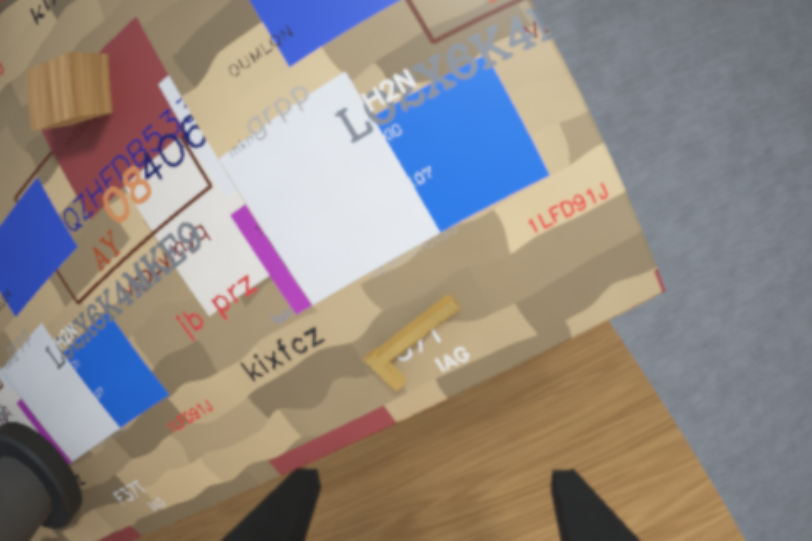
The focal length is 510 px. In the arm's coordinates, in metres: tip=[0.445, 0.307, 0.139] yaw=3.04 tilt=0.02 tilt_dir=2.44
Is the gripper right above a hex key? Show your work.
Hex key: pixel (407, 340)
Spot straight below the gripper: (440, 337)
Offset right in the picture: about -0.015 m
Offset up in the picture: about 0.002 m
Picture right, in the arm's axes = (cos(yaw), sin(yaw)) = (cos(3.04), sin(3.04)) = (-0.995, 0.101)
Picture up, in the arm's axes = (-sin(yaw), cos(yaw)) = (-0.101, -0.995)
Move = offset right * picture right + offset up * picture up = -0.015 * (-0.995, 0.101) + 0.002 * (-0.101, -0.995) = (0.015, -0.004) m
Goal = tip + move = (0.445, 0.307) + (0.015, -0.004) = (0.460, 0.303) m
Length of the move = sqrt(0.015^2 + (-0.004)^2) = 0.016 m
Lined up (within 0.02 m)? 0.016 < 0.02, so yes
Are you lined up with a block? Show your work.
Block: pixel (68, 89)
Spot straight below the gripper: (440, 337)
Offset right in the picture: about -0.163 m
Offset up in the picture: about 0.135 m
Picture right, in the arm's axes = (cos(yaw), sin(yaw)) = (cos(3.04), sin(3.04)) = (-0.995, 0.101)
Picture up, in the arm's axes = (-sin(yaw), cos(yaw)) = (-0.101, -0.995)
Move = offset right * picture right + offset up * picture up = -0.163 * (-0.995, 0.101) + 0.135 * (-0.101, -0.995) = (0.149, -0.151) m
Goal = tip + move = (0.445, 0.307) + (0.149, -0.151) = (0.594, 0.156) m
Length of the move = sqrt(0.149^2 + (-0.151)^2) = 0.212 m
Lined up (within 0.02 m)? 0.212 >= 0.02, so no
